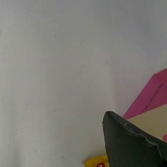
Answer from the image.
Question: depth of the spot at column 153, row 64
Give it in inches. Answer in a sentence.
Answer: It's about 17.5 inches away.

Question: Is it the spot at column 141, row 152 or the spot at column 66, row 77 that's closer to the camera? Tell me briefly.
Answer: Going with the spot at column 141, row 152.

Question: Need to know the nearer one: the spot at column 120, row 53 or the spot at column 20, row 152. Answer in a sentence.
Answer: The spot at column 20, row 152 is nearer the lens.

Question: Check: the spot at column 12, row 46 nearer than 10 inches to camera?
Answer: No.

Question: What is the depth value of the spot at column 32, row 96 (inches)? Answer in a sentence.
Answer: It's 14.2 inches away.

